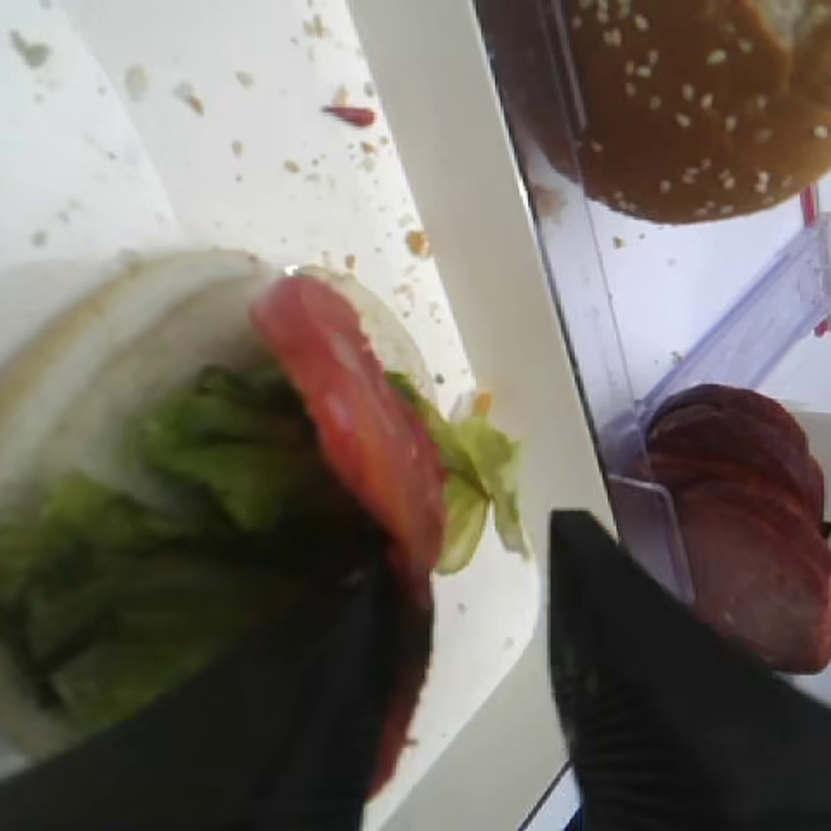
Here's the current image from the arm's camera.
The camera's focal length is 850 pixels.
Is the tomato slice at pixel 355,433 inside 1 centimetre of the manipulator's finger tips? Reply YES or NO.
NO
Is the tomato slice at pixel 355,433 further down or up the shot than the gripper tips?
up
